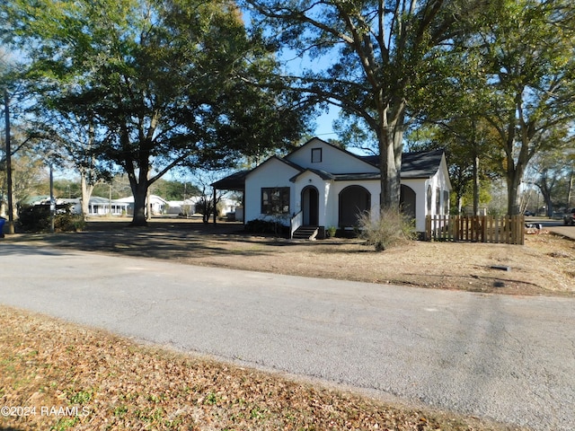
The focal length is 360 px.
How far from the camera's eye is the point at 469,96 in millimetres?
11320

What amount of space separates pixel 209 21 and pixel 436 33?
341 inches

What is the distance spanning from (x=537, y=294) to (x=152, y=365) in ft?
24.2

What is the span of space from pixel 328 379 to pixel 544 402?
6.18 ft

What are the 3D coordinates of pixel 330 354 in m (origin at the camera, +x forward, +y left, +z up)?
(4.20, -0.50, -1.61)

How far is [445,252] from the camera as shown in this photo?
13336 mm

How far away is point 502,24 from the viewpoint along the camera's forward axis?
34.0 ft

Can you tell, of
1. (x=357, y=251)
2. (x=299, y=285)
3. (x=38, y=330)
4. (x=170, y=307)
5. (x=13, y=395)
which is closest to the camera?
(x=13, y=395)

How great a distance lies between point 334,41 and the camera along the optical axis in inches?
626

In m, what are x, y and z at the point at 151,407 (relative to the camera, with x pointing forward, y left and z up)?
(3.05, 1.15, -1.62)

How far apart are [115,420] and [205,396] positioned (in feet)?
2.37

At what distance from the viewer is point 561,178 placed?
7056 centimetres

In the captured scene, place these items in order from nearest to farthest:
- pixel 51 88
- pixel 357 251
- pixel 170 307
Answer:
pixel 170 307, pixel 357 251, pixel 51 88

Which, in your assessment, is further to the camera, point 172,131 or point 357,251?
point 172,131

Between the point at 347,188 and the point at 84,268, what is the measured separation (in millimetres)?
14474

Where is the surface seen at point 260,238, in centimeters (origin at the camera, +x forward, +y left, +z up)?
(1984, 150, -126)

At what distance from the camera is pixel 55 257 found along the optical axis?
482 inches

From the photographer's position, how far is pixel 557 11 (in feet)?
41.8

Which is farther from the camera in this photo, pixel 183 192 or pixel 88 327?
pixel 183 192

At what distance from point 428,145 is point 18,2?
34.3m

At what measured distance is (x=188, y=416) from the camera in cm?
293

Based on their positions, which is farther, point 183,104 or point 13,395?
point 183,104

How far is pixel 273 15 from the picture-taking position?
13562 millimetres
